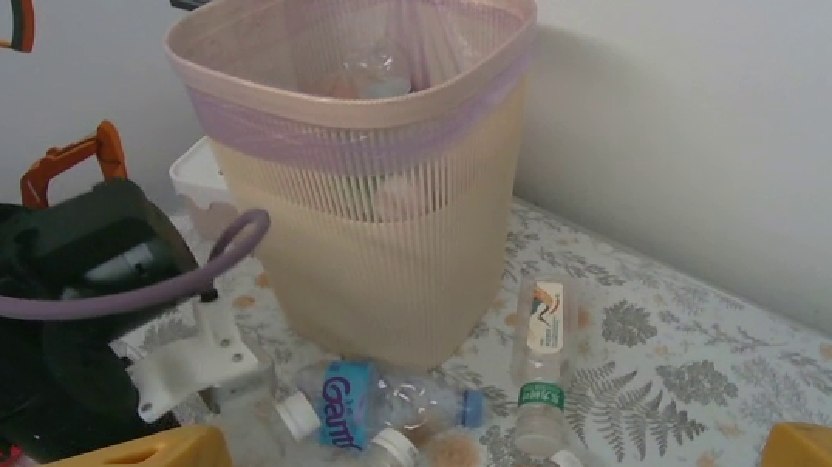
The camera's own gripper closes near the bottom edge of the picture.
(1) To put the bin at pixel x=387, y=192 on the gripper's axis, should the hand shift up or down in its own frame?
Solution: down
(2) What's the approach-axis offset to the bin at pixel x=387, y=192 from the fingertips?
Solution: 317 mm
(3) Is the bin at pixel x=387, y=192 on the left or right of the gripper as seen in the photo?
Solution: left
